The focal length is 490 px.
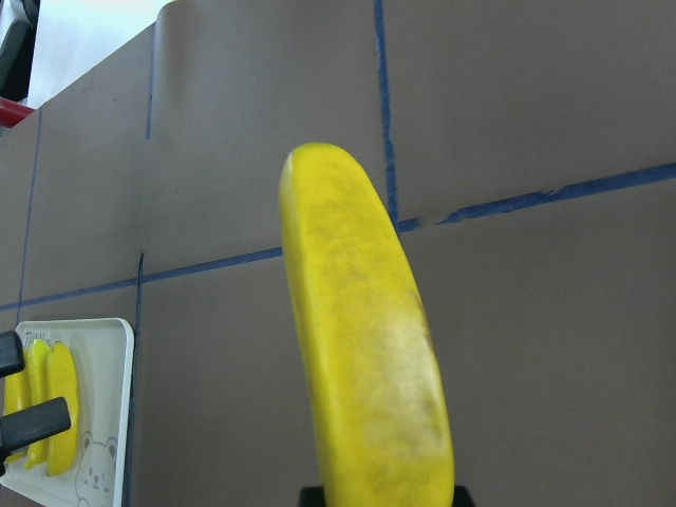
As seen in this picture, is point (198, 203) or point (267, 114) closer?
point (267, 114)

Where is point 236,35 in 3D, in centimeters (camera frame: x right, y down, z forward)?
(-12.9, -27.1, 61.1)

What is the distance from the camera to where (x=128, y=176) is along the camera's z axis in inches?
28.38

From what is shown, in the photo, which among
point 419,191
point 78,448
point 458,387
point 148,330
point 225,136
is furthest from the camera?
point 78,448

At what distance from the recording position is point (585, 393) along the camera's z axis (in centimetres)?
31.6

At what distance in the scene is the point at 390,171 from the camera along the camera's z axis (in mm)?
437

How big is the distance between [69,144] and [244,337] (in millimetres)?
590

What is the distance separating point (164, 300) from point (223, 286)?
11.4cm

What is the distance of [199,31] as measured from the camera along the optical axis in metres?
0.664

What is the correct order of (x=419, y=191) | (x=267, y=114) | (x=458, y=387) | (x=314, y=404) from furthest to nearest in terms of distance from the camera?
(x=267, y=114), (x=419, y=191), (x=458, y=387), (x=314, y=404)

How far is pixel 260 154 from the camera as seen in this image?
548 millimetres

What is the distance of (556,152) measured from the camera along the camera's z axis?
1.152 feet

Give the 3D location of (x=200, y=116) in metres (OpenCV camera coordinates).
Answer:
(-0.180, -0.175, 0.631)

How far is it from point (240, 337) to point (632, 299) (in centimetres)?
36.6

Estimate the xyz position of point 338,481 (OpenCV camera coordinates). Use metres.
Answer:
(0.000, 0.055, 0.117)

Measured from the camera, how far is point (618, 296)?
0.314 m

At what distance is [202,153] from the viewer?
615 mm

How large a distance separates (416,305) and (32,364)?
0.799 metres

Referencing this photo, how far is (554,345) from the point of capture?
332mm

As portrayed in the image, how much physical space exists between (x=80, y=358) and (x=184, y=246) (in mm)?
276

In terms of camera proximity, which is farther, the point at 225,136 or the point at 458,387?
the point at 225,136

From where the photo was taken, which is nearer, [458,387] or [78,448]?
[458,387]

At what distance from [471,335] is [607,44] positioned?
0.228 metres
